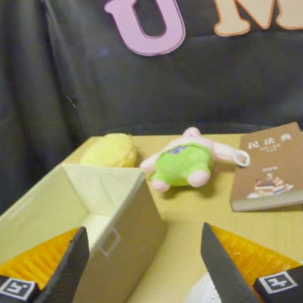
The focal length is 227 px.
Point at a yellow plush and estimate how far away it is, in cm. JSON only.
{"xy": [110, 150], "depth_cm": 60.9}
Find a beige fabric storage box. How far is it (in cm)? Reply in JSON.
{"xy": [120, 245], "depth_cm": 27.2}
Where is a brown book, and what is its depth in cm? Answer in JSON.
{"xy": [272, 168], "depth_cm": 42.1}
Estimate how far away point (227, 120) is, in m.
0.824
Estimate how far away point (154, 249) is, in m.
0.369
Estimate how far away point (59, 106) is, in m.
1.025
